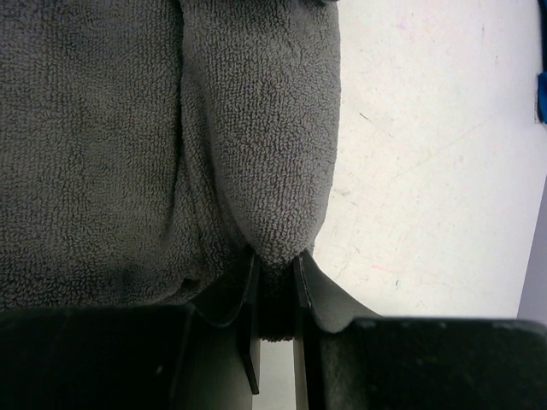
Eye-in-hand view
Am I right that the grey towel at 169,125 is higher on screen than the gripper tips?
Yes.
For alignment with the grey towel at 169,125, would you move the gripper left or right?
Left.
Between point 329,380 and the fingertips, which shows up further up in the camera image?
The fingertips.
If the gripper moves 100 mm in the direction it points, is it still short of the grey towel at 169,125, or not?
No.
